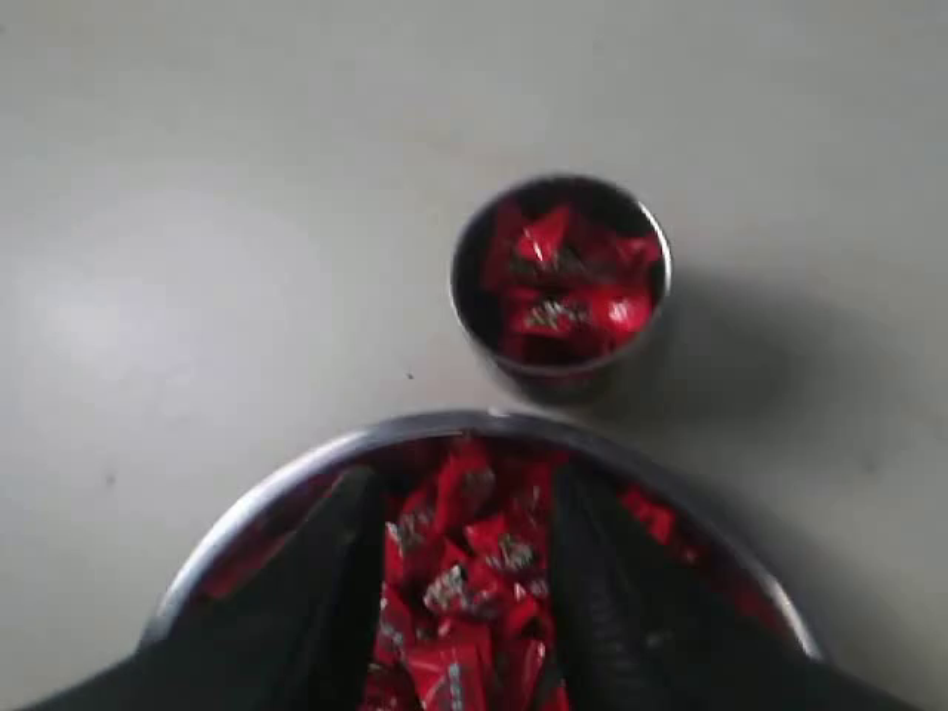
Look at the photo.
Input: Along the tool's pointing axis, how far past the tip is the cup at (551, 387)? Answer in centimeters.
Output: About 10.3 cm.
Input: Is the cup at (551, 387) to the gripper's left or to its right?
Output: For the cup at (551, 387), it's right.
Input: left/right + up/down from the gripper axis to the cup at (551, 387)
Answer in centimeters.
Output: You'd move 2.7 cm right and 2.5 cm down.
